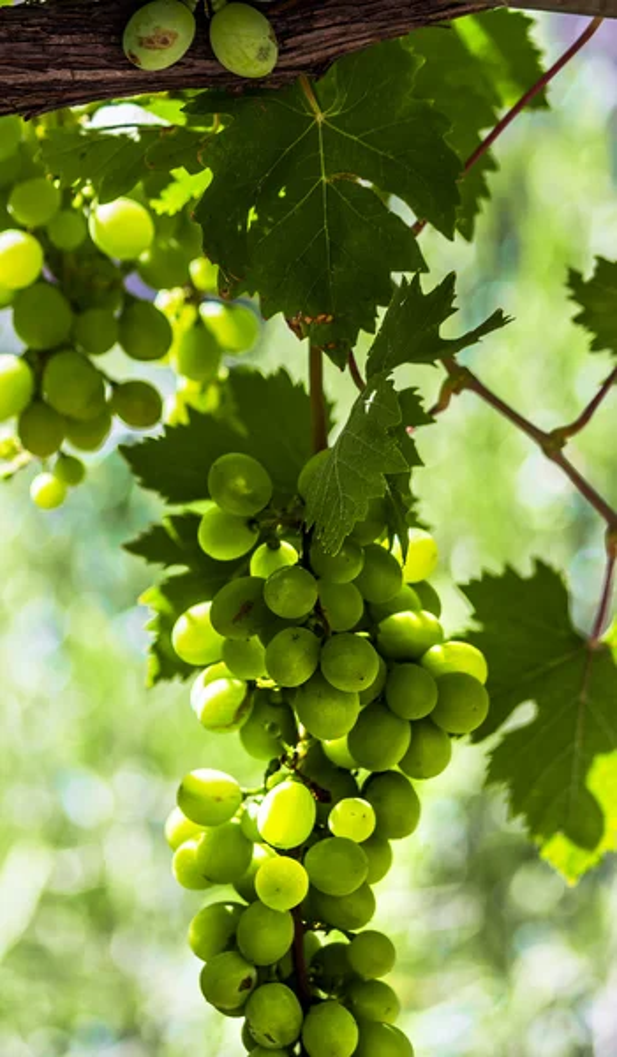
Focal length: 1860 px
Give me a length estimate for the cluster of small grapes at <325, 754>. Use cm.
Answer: Approx. 16.5 centimeters
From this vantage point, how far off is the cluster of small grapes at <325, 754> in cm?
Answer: Approx. 52.5 centimeters
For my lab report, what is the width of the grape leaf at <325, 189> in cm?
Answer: Approx. 8.0 centimeters
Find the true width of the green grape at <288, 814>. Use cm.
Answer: Approx. 1.5 centimeters
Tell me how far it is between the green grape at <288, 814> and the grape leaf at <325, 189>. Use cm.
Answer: Approx. 17.6 centimeters
